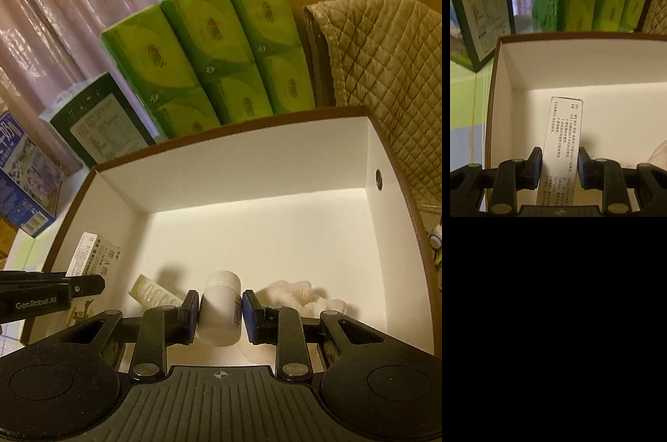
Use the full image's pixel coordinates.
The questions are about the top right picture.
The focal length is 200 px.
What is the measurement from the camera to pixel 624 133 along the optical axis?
0.300 m

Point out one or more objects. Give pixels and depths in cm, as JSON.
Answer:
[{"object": "long white printed carton", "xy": [562, 145], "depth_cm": 14.4}, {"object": "blue-and-green milk carton box", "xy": [456, 11], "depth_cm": 23.4}, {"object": "open white box", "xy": [592, 62], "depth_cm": 28.8}]

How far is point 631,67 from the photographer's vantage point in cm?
30.5

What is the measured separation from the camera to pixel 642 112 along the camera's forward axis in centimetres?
32.0

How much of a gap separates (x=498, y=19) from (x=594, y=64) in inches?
7.60

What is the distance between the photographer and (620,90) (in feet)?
1.115

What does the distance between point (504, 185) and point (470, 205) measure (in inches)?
0.78

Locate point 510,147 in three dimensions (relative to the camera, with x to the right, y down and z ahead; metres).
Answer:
(-0.064, 0.053, 0.260)

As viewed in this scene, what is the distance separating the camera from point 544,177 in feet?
0.444

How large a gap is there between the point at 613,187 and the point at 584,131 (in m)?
0.223

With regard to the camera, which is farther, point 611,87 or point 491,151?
point 611,87

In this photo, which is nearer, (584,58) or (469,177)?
(469,177)

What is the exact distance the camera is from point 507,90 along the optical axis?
283mm

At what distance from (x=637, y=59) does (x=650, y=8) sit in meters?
0.268

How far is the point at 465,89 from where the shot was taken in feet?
1.082

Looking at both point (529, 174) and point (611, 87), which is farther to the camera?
point (611, 87)

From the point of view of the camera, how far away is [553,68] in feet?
0.954

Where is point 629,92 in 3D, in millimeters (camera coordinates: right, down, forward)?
(127, -28, 339)
